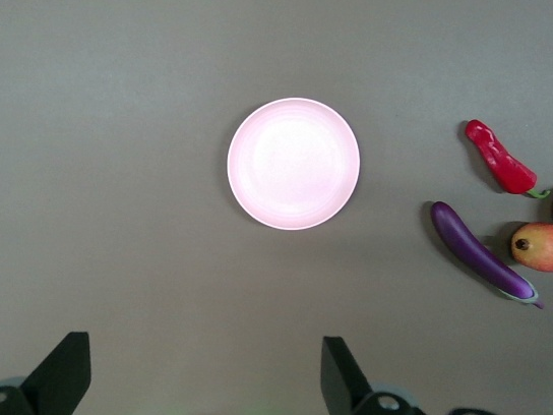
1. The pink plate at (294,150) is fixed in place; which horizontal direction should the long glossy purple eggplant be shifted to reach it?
left
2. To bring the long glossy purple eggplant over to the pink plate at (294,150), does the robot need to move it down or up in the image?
up
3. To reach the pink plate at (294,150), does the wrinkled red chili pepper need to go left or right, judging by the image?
left
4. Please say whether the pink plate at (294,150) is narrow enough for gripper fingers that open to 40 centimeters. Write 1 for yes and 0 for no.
1
